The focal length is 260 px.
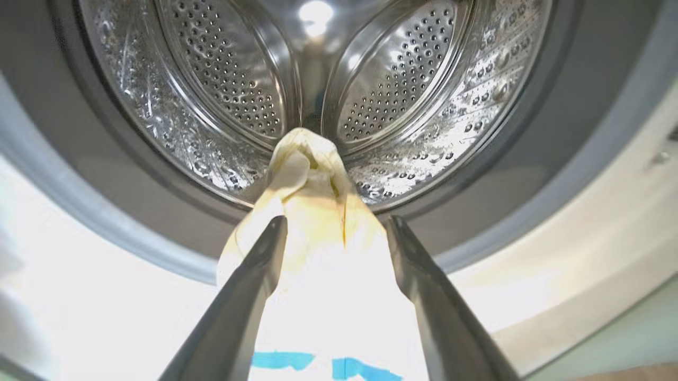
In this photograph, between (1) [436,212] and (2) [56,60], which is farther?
(1) [436,212]

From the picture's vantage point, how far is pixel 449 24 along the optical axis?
377 millimetres

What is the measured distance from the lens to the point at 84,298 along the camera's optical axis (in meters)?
0.188

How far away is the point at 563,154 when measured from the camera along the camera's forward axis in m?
0.139

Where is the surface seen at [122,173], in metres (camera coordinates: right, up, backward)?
(-0.139, 0.009, -0.164)

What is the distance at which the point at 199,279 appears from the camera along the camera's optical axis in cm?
19.2

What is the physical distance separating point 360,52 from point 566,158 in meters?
0.347

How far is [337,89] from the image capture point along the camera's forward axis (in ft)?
1.423

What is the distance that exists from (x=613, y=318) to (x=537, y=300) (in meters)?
0.129

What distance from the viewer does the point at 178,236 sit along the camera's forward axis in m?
0.175

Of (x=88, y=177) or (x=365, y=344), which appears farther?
(x=365, y=344)

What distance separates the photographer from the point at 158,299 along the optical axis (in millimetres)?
202

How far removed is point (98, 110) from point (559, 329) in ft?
1.395

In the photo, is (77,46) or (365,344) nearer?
(77,46)

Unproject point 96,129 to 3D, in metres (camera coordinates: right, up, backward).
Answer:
(-0.148, 0.036, -0.154)

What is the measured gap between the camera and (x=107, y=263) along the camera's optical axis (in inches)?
6.88

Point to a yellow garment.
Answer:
(307, 174)

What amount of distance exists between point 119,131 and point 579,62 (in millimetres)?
286
